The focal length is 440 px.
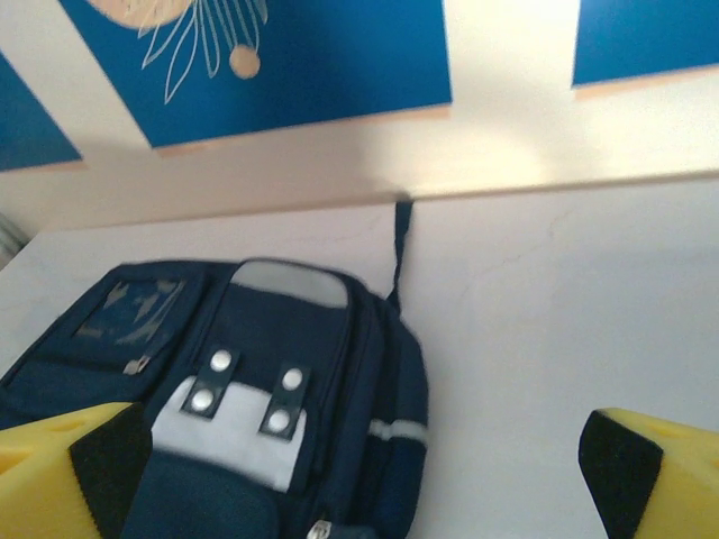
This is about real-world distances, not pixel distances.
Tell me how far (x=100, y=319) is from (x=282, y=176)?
312 mm

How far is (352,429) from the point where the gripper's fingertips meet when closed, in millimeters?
243

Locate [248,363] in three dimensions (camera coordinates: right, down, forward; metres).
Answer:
(-0.087, 0.075, 0.352)

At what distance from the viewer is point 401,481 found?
1.014ft

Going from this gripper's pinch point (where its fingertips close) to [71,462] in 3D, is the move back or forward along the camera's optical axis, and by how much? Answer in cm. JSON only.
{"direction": "back", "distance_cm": 2.2}

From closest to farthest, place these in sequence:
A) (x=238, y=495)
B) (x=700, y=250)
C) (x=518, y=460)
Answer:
(x=238, y=495) < (x=518, y=460) < (x=700, y=250)

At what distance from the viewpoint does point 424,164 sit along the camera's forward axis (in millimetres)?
564

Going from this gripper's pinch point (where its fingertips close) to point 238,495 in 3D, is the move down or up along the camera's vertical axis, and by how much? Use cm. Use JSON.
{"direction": "down", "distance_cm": 10.8}

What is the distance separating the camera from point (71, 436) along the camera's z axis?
0.075 metres

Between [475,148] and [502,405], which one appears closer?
[502,405]

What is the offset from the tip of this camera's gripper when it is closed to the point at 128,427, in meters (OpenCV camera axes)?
(-0.047, -0.002, -0.006)

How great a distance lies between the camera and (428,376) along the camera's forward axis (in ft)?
1.350

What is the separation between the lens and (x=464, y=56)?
0.462 m

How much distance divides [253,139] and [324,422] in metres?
0.400

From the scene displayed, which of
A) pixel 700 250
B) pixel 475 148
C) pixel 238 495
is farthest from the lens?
pixel 475 148

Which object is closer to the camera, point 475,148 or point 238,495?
point 238,495

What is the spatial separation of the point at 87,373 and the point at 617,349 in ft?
1.447

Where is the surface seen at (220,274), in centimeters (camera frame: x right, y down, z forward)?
(-12.9, 0.5, 41.7)

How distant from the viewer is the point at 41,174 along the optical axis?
2.281ft

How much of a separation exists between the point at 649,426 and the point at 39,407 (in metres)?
0.382

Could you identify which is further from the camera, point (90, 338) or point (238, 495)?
point (90, 338)

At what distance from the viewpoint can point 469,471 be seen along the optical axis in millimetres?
345

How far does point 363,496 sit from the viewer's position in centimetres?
30.3

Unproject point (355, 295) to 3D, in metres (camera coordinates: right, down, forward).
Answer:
(-0.002, 0.024, 0.402)

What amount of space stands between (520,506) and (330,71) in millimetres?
461

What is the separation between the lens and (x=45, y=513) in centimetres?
6.6

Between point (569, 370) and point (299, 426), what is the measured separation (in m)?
0.237
